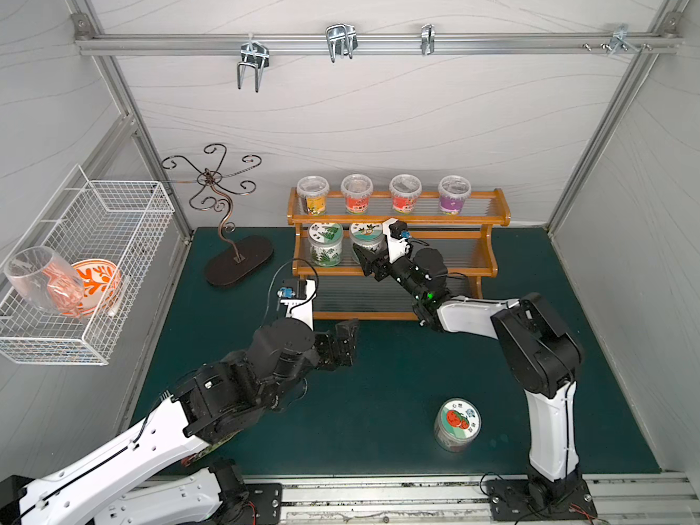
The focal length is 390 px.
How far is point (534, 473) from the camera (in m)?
0.676
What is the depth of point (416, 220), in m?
0.866
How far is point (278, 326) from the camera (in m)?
0.483
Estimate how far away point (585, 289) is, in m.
1.139
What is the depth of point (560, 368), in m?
0.555
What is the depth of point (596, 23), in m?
0.840
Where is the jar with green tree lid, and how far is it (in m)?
(326, 237), 0.895 m
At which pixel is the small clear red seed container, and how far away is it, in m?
(357, 189), 0.837 m
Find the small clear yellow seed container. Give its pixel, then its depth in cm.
(313, 190), 82.8 cm
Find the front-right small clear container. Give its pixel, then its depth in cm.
(454, 189), 84.2 cm
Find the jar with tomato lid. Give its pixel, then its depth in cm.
(457, 423), 77.0 cm
